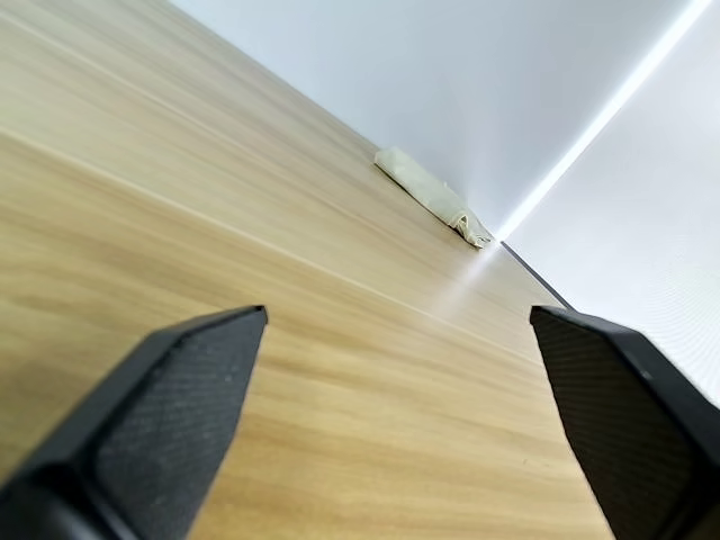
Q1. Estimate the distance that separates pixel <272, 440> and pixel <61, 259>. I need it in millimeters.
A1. 102 millimeters

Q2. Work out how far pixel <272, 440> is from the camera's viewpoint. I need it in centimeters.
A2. 11.9 centimeters

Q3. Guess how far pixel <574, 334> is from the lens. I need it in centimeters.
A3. 7.7 centimeters

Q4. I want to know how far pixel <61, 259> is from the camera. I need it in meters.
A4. 0.124 meters

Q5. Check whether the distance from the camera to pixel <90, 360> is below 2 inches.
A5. nope

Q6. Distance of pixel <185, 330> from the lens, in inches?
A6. 2.5 inches

